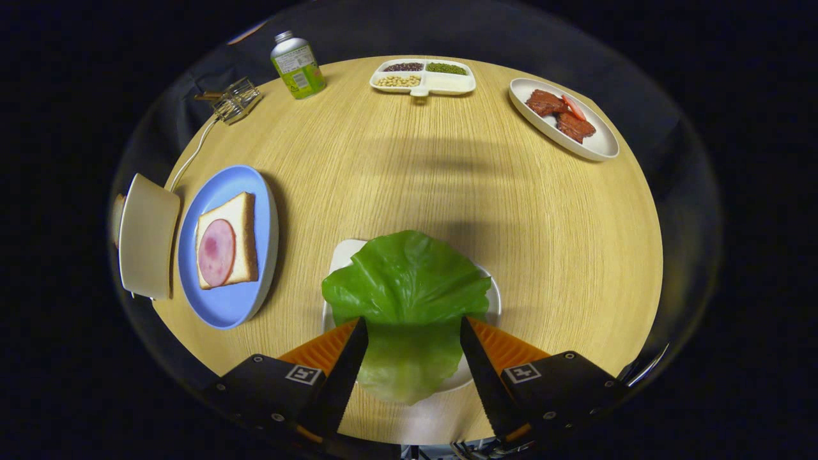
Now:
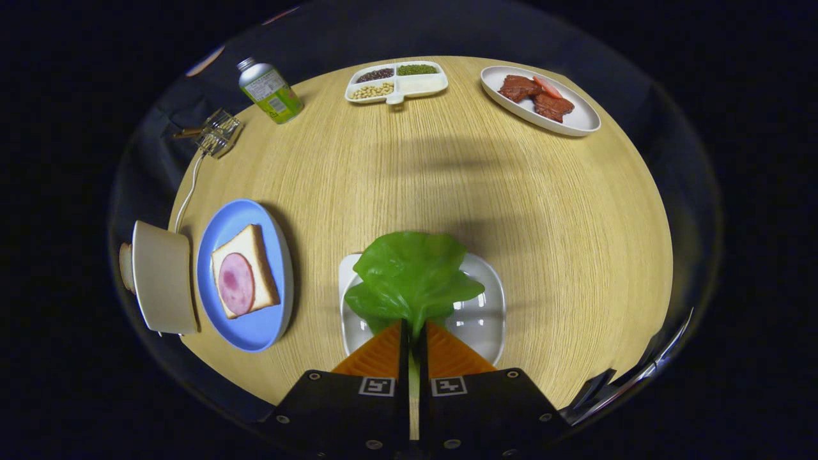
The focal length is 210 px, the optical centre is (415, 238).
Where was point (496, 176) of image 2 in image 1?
[508, 184]
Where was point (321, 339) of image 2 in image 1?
[294, 325]
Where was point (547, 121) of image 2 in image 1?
[567, 140]
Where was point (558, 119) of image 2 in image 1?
[579, 140]
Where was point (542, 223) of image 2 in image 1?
[544, 238]
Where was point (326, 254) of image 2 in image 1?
[317, 235]
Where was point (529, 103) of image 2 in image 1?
[552, 120]
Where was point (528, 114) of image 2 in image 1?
[551, 129]
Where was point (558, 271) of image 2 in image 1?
[551, 289]
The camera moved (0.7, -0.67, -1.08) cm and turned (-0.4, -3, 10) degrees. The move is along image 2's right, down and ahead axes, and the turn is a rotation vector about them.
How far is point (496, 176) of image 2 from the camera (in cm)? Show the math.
Match in image 1: (508, 184)
Lens distortion: too large to triangulate
Depth by eye ≈ 19.6 cm
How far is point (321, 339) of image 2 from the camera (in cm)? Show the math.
Match in image 1: (294, 325)
Lens distortion: too large to triangulate
Depth by eye ≈ 17.7 cm
